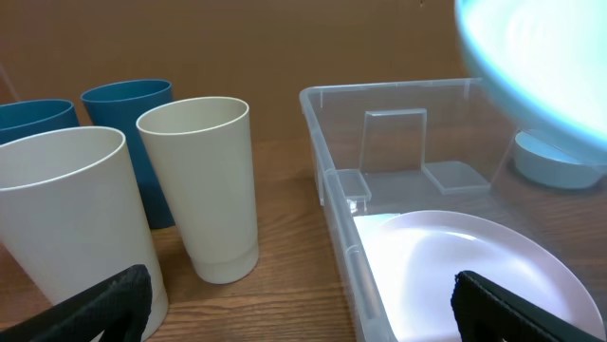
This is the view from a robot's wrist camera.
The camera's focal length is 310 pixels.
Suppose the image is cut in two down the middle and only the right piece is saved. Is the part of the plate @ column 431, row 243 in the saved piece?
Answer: yes
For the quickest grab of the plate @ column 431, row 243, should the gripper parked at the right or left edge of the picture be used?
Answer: right
